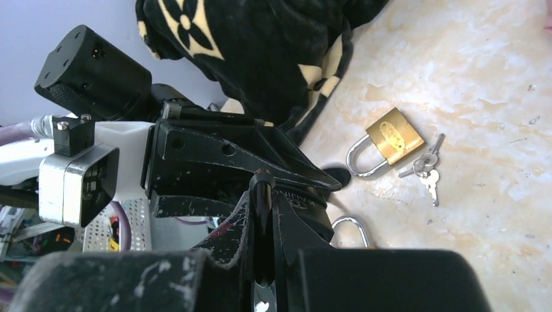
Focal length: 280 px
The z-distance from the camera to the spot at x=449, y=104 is 342 millimetres.
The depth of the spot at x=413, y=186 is 341 millimetres.
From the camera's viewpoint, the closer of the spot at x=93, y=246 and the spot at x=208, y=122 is the spot at x=208, y=122.
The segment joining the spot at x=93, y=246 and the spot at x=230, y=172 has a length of 789 millimetres.
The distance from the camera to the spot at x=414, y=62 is 391 millimetres.
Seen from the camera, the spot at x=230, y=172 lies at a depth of 212 millimetres.
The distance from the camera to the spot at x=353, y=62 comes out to 466 millimetres.
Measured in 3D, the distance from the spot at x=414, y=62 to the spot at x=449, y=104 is 86 millimetres.
